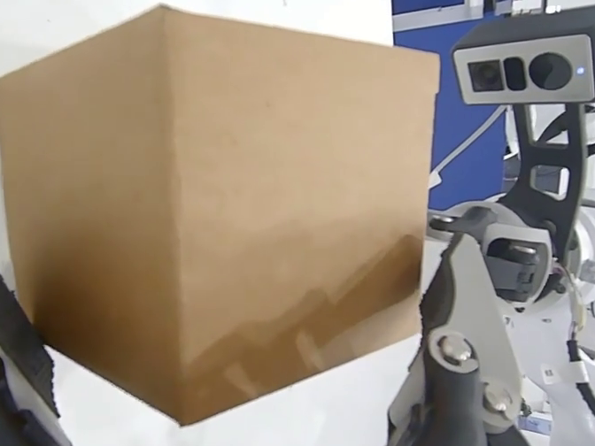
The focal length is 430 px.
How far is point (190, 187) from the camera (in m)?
0.083
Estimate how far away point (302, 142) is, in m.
0.098
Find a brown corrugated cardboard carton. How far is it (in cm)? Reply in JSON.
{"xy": [217, 193], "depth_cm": 8.7}
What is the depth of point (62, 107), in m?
0.101
